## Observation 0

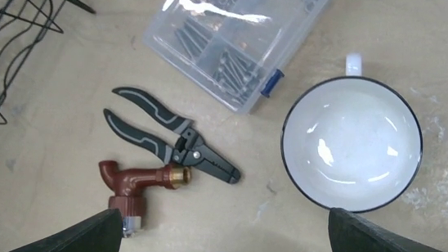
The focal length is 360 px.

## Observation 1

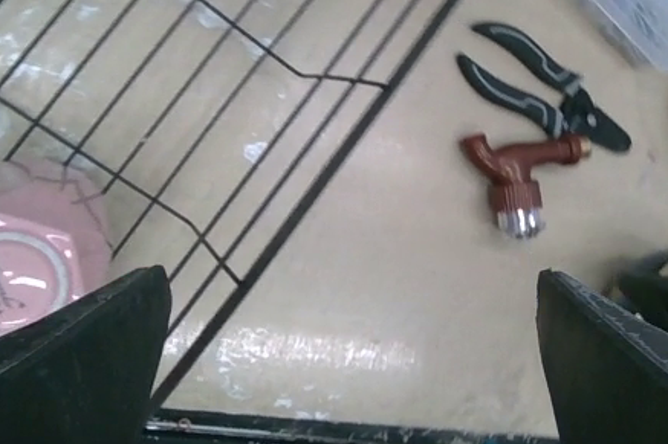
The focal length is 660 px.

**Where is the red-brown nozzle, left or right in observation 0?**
left

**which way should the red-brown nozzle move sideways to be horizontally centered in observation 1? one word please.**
left

